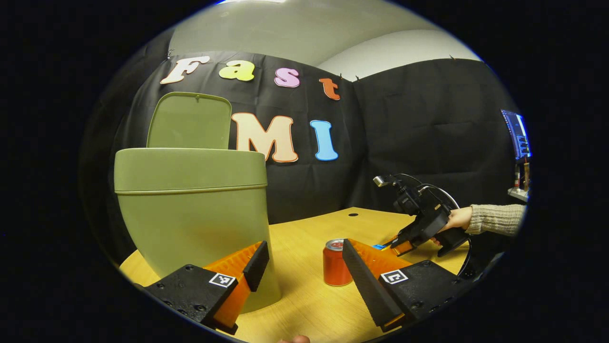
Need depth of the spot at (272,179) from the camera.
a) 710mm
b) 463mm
a
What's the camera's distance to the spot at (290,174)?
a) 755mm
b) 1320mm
a
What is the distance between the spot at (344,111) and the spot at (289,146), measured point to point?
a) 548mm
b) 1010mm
a
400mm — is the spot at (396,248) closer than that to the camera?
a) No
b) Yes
b
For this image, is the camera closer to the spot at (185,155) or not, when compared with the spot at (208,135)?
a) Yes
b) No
a
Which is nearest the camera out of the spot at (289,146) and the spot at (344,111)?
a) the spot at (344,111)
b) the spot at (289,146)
b
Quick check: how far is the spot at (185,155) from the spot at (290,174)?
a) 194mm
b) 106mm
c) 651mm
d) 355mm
c
